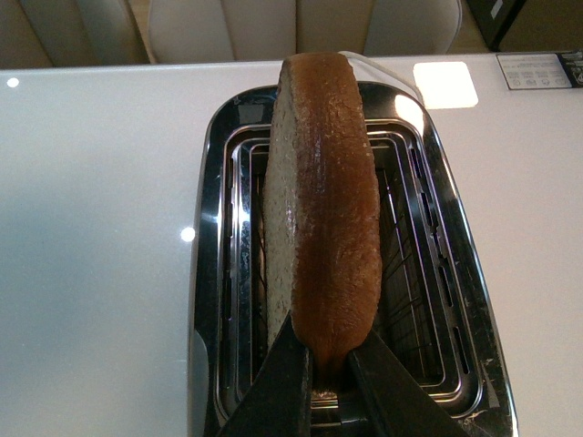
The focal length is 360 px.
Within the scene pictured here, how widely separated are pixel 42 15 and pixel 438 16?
0.691 m

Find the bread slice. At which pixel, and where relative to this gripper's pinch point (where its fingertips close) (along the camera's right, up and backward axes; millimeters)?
(318, 199), offset (-2, 27, 23)

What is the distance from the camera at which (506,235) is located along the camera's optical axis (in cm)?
41.6

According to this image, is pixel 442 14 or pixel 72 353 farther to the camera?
pixel 442 14

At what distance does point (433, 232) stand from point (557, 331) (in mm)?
275

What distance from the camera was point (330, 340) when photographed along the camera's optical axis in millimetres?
76

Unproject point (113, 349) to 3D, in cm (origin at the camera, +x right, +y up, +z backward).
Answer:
(-17.9, -12.7, -36.1)

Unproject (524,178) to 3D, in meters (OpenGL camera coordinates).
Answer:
(0.292, 0.055, -0.451)

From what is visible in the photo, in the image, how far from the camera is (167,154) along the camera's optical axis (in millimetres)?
470

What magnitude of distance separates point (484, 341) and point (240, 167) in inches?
6.40

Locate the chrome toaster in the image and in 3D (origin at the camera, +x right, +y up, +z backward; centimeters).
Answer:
(455,300), at (8.5, -4.0, -18.5)

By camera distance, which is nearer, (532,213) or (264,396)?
(264,396)

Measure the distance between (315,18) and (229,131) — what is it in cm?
52.4

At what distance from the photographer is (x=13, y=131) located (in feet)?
1.596

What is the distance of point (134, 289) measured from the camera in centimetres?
38.8

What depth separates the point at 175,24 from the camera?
54.5 centimetres

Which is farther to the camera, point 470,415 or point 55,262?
point 55,262

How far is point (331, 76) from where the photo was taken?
0.090 metres

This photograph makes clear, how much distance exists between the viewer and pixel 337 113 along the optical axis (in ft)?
0.278
